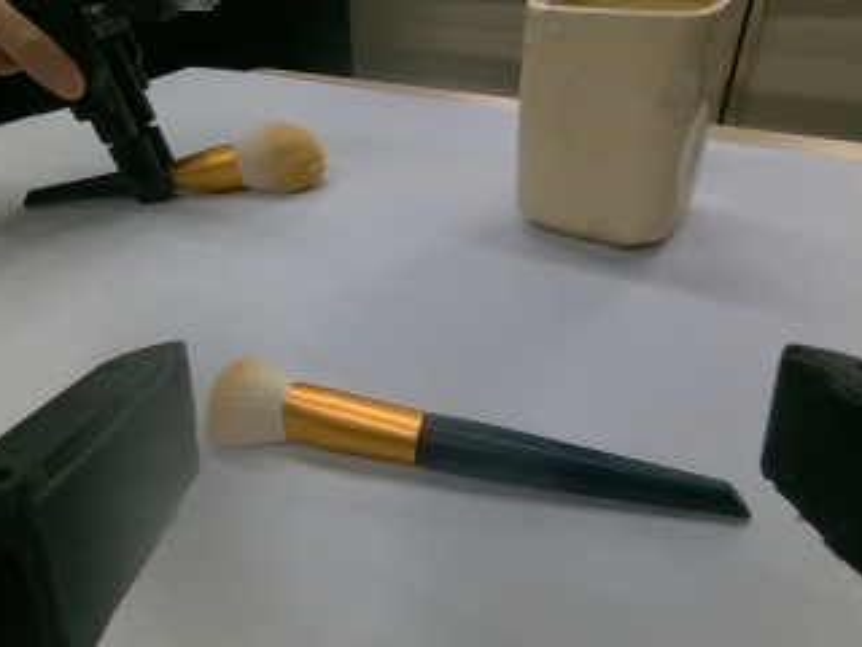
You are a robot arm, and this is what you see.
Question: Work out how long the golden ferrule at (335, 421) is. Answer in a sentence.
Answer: It comes to about 1.8 in.

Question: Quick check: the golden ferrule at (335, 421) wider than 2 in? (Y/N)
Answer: N.

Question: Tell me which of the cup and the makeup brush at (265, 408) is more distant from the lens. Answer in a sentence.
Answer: The cup lies farther out.

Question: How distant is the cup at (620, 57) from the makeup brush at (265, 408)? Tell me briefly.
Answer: ~7.8 in

